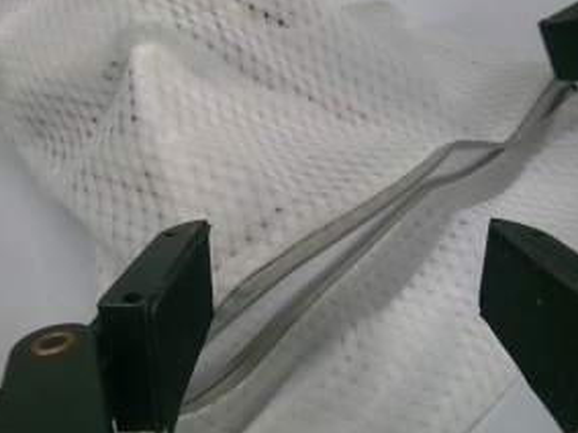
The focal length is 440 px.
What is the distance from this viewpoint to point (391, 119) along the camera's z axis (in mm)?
231

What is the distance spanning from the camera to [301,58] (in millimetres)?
221

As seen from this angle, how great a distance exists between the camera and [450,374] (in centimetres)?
14.7

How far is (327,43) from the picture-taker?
0.746ft

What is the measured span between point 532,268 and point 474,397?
7.8 cm

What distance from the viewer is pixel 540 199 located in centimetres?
19.3

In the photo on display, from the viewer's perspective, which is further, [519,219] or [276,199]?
[519,219]

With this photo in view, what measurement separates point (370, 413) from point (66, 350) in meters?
0.10

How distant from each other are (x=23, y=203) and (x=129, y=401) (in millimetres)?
189

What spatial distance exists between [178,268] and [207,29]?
0.499 ft

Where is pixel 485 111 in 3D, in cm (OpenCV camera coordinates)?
(10.6, -5.7, 23.7)

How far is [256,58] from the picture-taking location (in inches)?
8.23

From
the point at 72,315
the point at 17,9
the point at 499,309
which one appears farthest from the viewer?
the point at 17,9

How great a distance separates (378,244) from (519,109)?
119mm

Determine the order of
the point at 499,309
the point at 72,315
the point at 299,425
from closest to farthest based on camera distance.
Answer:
the point at 499,309 → the point at 299,425 → the point at 72,315

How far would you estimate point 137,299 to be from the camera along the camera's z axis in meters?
0.07

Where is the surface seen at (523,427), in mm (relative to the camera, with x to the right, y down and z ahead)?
(73, 65, 133)

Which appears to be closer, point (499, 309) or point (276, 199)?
point (499, 309)

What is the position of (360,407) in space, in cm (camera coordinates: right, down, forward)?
(2.3, 6.2, 14.2)

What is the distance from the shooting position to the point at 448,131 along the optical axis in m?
0.23

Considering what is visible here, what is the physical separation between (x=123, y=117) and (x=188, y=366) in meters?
0.12

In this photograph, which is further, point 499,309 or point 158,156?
point 158,156

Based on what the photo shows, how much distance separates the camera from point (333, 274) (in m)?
0.18
